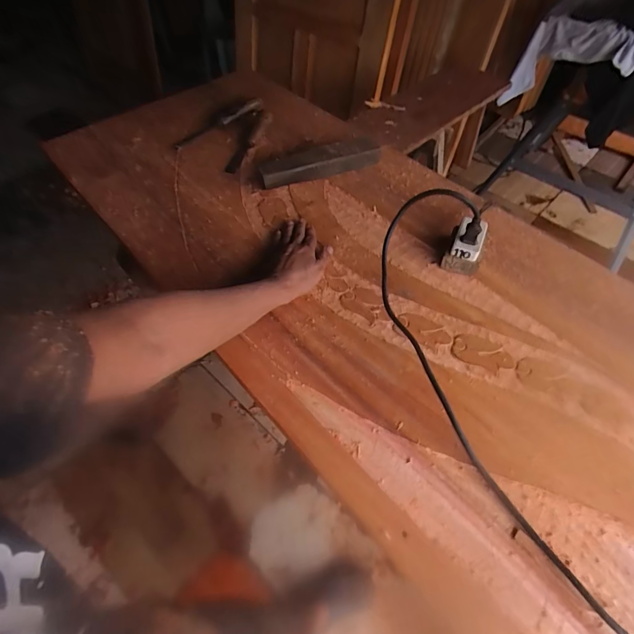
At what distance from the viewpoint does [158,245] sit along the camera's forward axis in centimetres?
69.7

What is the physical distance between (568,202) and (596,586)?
7.209 ft

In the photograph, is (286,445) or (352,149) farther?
(286,445)

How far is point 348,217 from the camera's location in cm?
73.7

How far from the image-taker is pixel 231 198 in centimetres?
76.1

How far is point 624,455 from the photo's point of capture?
1.574 ft

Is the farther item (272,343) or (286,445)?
(286,445)

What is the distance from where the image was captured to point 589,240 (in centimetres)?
198.6

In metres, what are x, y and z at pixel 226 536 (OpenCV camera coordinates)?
(-0.290, 0.706, 1.239)

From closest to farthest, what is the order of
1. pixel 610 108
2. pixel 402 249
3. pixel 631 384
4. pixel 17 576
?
pixel 17 576 < pixel 631 384 < pixel 402 249 < pixel 610 108

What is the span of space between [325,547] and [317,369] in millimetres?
922

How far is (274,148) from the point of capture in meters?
0.880

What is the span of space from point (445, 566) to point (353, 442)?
0.541 feet

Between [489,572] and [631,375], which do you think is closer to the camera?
[489,572]

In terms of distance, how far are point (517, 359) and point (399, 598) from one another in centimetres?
93.6

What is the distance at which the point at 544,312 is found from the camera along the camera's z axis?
60.9 centimetres

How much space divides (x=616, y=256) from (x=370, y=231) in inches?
63.41

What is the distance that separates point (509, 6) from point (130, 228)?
1.441 meters

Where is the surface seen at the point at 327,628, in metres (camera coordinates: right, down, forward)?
(0.030, 0.902, 1.116)

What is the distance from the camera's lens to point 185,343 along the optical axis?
414mm

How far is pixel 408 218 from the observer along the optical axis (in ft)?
2.429

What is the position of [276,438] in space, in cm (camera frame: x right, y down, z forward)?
(-14.7, 43.6, 138.7)

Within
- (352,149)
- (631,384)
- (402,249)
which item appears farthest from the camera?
(352,149)
